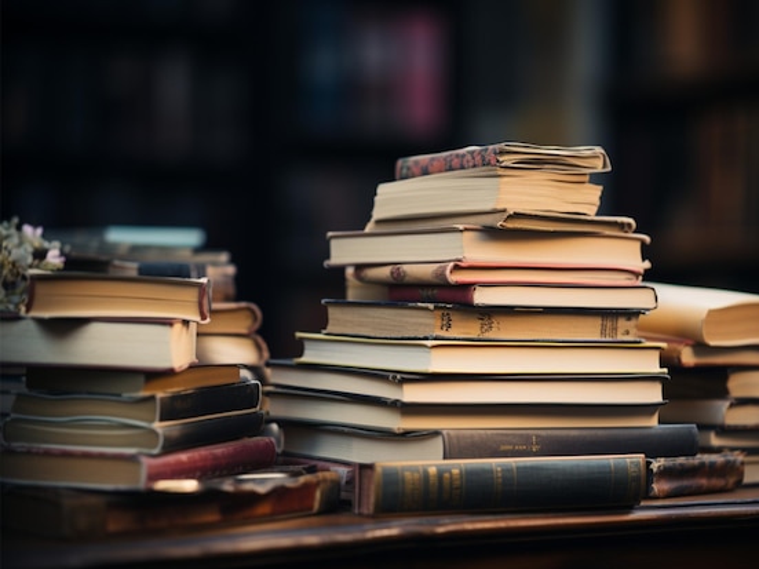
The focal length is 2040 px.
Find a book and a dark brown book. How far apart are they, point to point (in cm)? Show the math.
Book: at (481, 441), depth ≈ 148.7 cm
Dark brown book: at (500, 485), depth ≈ 146.0 cm
Gap across the image ≈ 3.2 cm
Depth gap = 148.7 - 146.0 = 2.7 cm
Straight-line distance = sqrt(gap across the image^2 + depth gap^2) = sqrt(3.2^2 + 2.7^2) = 4.2 cm
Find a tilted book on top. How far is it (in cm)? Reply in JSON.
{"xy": [506, 159], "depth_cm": 152.5}
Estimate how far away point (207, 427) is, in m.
1.442
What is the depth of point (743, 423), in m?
1.672
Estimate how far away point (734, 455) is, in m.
1.634
